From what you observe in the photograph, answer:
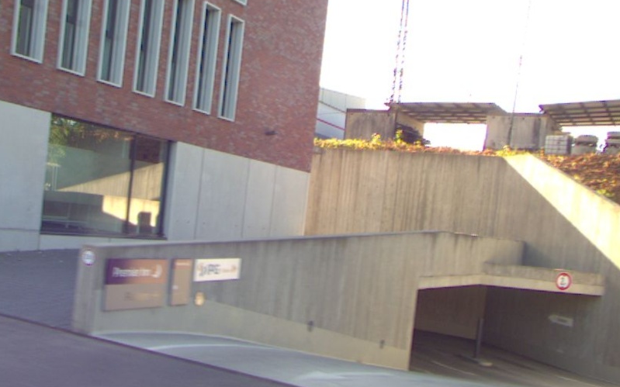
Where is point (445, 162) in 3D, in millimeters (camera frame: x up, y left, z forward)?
(1258, -5704, 34543)

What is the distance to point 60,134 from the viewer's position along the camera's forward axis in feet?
67.6

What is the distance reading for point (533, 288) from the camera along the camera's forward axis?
26166 mm

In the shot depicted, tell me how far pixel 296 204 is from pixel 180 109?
8018 mm

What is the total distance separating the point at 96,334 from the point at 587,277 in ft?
70.9

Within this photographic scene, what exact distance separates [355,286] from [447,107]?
1189 inches

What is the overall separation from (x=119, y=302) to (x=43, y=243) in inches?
329

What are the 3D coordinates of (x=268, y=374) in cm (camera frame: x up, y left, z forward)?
(-179, 43, 777)

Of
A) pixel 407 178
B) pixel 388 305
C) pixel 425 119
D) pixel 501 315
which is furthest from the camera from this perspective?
pixel 425 119

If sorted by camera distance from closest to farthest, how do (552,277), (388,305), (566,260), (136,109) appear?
1. (388,305)
2. (136,109)
3. (552,277)
4. (566,260)

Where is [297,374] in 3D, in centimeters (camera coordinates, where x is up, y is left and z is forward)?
(-183, 15, 799)

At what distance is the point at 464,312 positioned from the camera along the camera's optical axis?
3367 centimetres

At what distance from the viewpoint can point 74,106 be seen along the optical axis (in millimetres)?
17049

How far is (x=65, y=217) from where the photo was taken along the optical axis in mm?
19313

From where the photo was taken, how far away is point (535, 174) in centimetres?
3134

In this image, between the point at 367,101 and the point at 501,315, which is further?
the point at 367,101

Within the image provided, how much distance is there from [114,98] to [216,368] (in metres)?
12.0

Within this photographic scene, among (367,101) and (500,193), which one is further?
(367,101)

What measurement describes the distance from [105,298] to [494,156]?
29747 millimetres

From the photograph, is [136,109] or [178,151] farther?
[178,151]

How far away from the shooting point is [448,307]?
33993 millimetres

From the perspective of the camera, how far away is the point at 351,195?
119 feet

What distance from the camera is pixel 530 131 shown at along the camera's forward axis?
42.3 m
